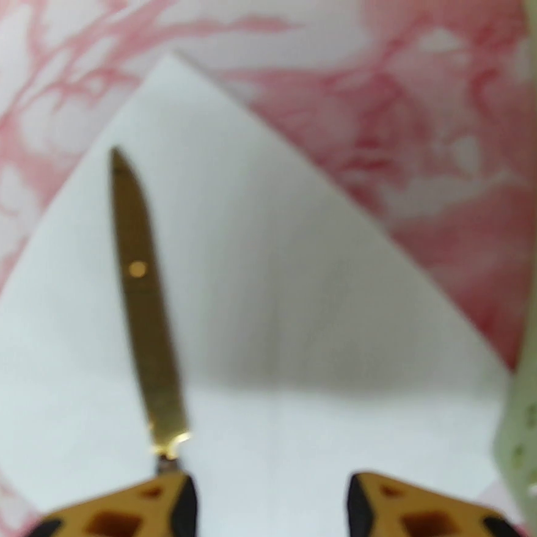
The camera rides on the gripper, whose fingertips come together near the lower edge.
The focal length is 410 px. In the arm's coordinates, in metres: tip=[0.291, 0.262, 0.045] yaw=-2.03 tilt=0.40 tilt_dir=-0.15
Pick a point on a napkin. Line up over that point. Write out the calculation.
Napkin: at (284, 306)
Spot straight below the gripper: (296, 426)
Gap right in the picture: about -0.004 m
Gap up in the picture: about 0.042 m
Picture right, in the arm's axes = (cos(yaw), sin(yaw)) = (cos(-2.03), sin(-2.03)) = (-0.443, -0.896)
Picture up, in the arm's axes = (-sin(yaw), cos(yaw)) = (0.896, -0.443)
Move = gap right * picture right + gap up * picture up = -0.004 * (-0.443, -0.896) + 0.042 * (0.896, -0.443) = (0.039, -0.015) m
Target = tip + move = (0.291, 0.262) + (0.039, -0.015) = (0.330, 0.247) m
Distance to move = sqrt(0.039^2 + (-0.015)^2) = 0.042 m
Already lined up (within 0.02 m)? 0.042 >= 0.02, so no
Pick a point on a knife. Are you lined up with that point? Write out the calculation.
Knife: at (143, 294)
Spot straight below the gripper: (296, 426)
Gap right in the picture: about -0.050 m
Gap up in the picture: about 0.045 m
Picture right, in the arm's axes = (cos(yaw), sin(yaw)) = (cos(-2.03), sin(-2.03)) = (-0.443, -0.896)
Picture up, in the arm's axes = (-sin(yaw), cos(yaw)) = (0.896, -0.443)
Move = gap right * picture right + gap up * picture up = -0.050 * (-0.443, -0.896) + 0.045 * (0.896, -0.443) = (0.062, 0.025) m
Target = tip + move = (0.291, 0.262) + (0.062, 0.025) = (0.353, 0.287) m
Distance to move = sqrt(0.062^2 + 0.025^2) = 0.067 m
Lined up (within 0.02 m)? 0.067 >= 0.02, so no
